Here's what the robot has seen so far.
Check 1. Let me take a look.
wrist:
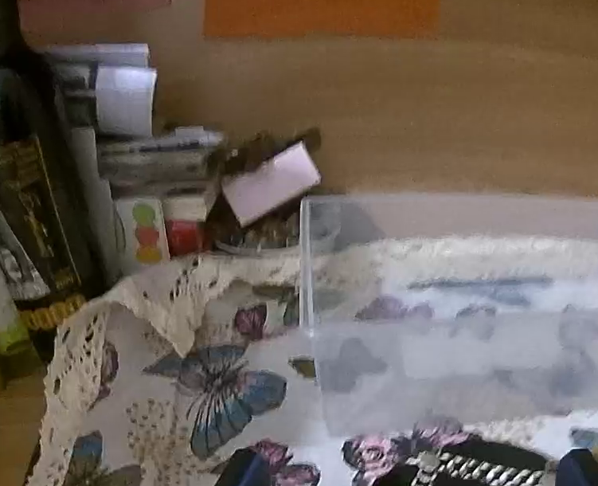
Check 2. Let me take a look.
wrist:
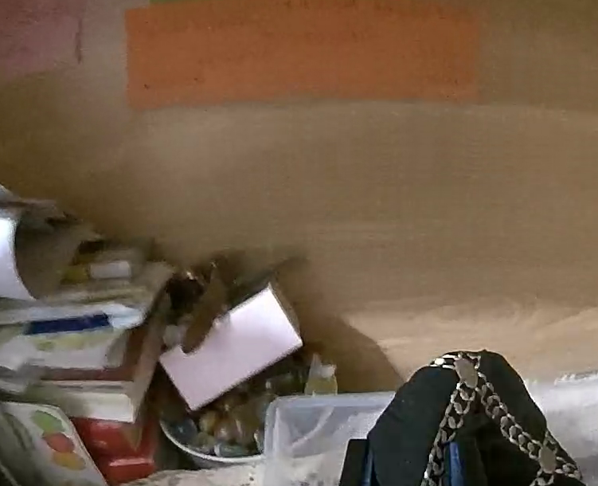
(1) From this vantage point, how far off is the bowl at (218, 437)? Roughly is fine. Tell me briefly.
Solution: Close to 239 millimeters.
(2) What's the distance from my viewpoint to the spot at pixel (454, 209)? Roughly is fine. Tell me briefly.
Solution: Maybe 302 millimeters.
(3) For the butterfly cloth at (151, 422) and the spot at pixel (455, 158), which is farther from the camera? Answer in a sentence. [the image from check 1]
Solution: The more distant is the spot at pixel (455, 158).
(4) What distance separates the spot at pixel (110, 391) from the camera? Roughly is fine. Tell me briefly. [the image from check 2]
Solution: Approximately 211 millimeters.
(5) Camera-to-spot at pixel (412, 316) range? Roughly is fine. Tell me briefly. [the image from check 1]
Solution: 334 millimeters from the camera.
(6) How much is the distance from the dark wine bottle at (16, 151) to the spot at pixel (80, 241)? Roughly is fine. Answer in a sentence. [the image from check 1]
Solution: That's roughly 74 millimeters.
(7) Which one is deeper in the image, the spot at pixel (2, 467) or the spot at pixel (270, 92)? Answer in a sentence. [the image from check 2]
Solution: The spot at pixel (270, 92) is deeper.
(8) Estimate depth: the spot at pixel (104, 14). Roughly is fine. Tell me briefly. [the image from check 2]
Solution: Maybe 247 millimeters.
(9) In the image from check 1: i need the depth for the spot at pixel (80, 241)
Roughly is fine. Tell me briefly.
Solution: Looks like 285 millimeters.
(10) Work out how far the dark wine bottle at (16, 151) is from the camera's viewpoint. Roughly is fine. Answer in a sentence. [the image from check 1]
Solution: The camera is 234 millimeters from the dark wine bottle at (16, 151).
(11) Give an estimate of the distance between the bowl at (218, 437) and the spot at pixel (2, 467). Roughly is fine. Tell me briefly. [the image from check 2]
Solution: 118 millimeters or so.
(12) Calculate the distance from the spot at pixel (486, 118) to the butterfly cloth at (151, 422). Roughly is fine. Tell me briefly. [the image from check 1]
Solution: roughly 391 millimeters
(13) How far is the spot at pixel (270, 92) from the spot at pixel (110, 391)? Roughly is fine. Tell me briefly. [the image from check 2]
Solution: approx 177 millimeters
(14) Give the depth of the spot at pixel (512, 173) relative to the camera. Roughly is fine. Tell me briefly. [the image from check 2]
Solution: 294 millimeters.
